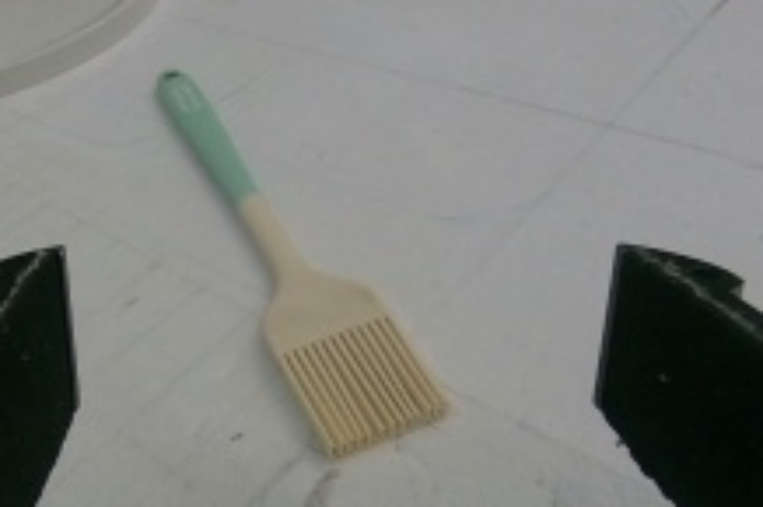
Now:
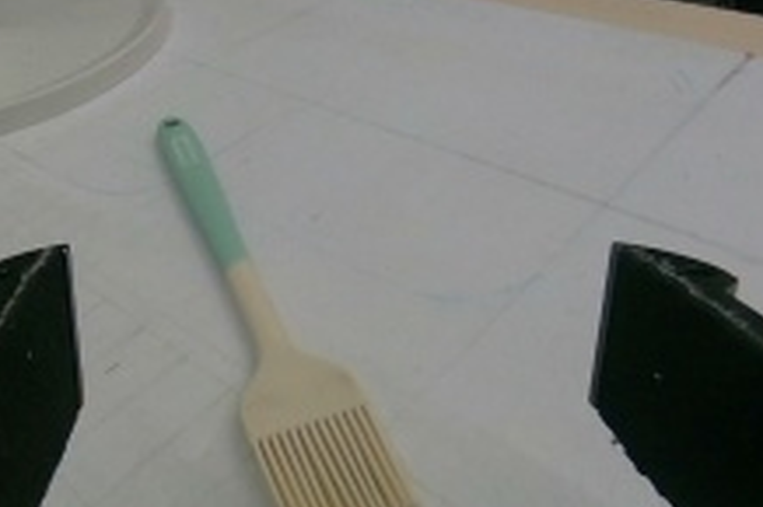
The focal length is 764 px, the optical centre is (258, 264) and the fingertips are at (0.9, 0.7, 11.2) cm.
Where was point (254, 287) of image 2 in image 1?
[267, 219]
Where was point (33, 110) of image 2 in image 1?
[30, 71]
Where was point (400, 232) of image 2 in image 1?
[408, 161]
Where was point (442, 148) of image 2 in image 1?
[443, 84]
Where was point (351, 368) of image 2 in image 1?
[371, 285]
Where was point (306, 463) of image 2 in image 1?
[334, 373]
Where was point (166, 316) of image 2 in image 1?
[180, 252]
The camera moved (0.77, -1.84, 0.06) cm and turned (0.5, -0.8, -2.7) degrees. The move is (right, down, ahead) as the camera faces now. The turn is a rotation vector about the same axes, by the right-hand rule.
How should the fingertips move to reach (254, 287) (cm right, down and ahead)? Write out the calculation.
Same point in image 1: (267, 219)
Lens distortion: small
Corrected for the turn = (267, 219) rotated by (-0.5, 0.8, 2.7) degrees = (280, 226)
Disparity in y = 226 - 287 = -61 px
Pixels from centre = 226 - 264 = -38 px
Depth = (focal length * move down - pixels from centre * move ahead) / disparity = (764 * (-1.84) - (-38) * 0.06) / (-61) = (-1405.76 - (-2.28)) / (-61) = -1403.48 / (-61) = 23.0 cm
Right of the camera = (x - centre x) * depth / focal length = (254 - 258) * 23.0 / 764 = -0.1 cm
Down from the camera = (y - centre y) * depth / focal length = (287 - 264) * 23.0 / 764 = 0.7 cm
From the fingertips = (right, down, depth) - fingertips = (-0.1, 0.7, 23.0) - (0.9, 0.7, 11.2) = (-1.0, 0.0, 11.8) cm
Between the fingers? no
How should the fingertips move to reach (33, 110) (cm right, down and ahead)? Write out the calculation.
Same point in image 1: (30, 71)
Lens distortion: small
Corrected for the turn = (30, 71) rotated by (-0.5, 0.8, 2.7) degrees = (51, 69)
Disparity in y = 69 - 110 = -41 px
Pixels from centre = 69 - 264 = -195 px
Depth = (focal length * move down - pixels from centre * move ahead) / disparity = (764 * (-1.84) - (-195) * 0.06) / (-41) = (-1405.76 - (-11.7)) / (-41) = -1394.06 / (-41) = 34.0 cm
Right of the camera = (x - centre x) * depth / focal length = (33 - 258) * 34.0 / 764 = -10.0 cm
Down from the camera = (y - centre y) * depth / focal length = (110 - 264) * 34.0 / 764 = -6.9 cm
From the fingertips = (right, down, depth) - fingertips = (-10.0, -6.9, 34.0) - (0.9, 0.7, 11.2) = (-10.9, -7.6, 22.8) cm
Between the fingers? no
